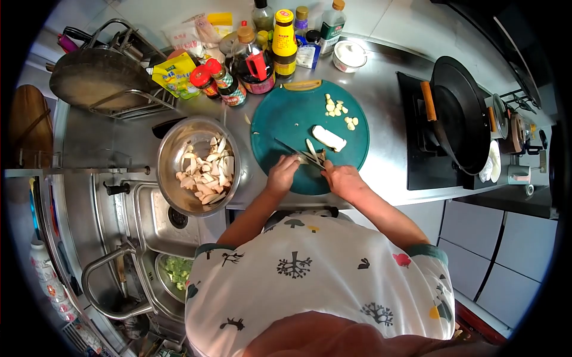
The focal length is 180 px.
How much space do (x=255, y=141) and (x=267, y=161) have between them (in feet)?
0.230

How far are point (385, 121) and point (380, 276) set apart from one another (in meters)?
0.496

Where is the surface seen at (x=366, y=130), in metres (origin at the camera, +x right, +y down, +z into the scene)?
(0.259, -0.117, 0.530)

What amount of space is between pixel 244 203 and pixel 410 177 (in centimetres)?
58.4

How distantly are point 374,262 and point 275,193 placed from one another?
0.967ft

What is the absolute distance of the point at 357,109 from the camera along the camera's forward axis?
1.727ft

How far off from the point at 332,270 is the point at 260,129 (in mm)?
426

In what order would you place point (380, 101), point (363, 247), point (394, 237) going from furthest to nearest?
point (380, 101) > point (394, 237) > point (363, 247)

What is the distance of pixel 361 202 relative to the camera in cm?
37.6

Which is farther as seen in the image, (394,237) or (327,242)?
(394,237)

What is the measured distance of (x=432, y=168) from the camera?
0.521 meters

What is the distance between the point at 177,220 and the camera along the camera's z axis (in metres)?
0.674

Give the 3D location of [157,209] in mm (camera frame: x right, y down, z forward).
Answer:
(-570, 188, 663)

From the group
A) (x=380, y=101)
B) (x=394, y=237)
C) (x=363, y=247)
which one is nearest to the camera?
(x=363, y=247)

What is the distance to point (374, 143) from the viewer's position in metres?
0.538

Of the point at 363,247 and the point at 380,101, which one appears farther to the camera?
the point at 380,101

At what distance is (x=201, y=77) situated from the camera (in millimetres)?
407

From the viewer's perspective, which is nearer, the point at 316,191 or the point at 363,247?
the point at 363,247

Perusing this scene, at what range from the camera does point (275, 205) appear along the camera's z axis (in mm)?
465

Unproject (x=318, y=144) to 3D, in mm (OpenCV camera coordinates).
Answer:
(100, -67, 527)

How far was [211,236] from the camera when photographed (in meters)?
0.541

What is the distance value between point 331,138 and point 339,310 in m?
0.431

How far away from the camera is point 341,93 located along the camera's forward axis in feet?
1.720
